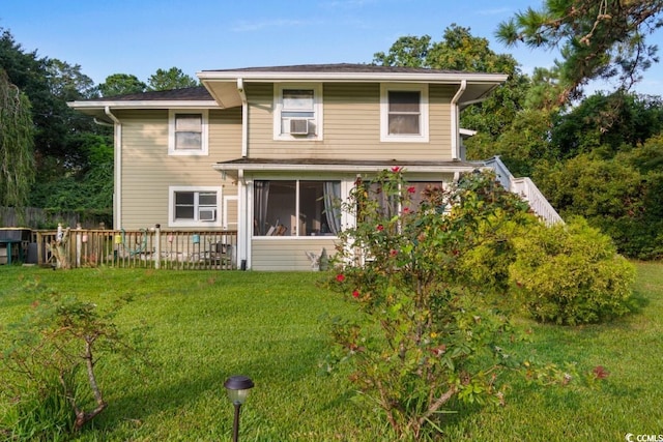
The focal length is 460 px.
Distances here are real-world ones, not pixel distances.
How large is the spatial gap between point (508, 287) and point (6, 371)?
6446 millimetres

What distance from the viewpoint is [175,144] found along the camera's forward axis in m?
13.2

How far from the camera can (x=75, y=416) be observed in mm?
2824

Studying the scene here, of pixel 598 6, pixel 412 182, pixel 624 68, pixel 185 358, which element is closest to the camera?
pixel 185 358

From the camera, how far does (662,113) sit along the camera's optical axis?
18641 millimetres

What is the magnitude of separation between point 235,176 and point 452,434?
9871 mm

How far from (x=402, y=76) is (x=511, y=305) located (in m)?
9.31

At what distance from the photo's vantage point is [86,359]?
281 centimetres

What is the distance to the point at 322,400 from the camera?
11.0 ft

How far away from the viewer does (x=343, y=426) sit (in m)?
2.92

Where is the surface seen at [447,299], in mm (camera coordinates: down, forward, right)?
(449, 2637, 659)

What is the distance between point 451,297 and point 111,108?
12.6 meters

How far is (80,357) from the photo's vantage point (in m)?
2.86

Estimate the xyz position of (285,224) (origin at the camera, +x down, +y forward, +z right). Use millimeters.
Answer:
(78, 11664, -1163)

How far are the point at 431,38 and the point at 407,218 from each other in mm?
32174

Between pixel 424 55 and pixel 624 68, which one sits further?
pixel 424 55

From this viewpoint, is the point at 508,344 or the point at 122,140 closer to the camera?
the point at 508,344

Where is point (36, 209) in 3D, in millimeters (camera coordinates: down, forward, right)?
(-441, 17875, -11398)

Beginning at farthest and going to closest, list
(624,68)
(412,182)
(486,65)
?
(486,65)
(412,182)
(624,68)

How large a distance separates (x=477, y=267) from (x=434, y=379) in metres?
4.84

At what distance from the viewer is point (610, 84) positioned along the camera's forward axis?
9.28m

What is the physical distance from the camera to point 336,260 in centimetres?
291
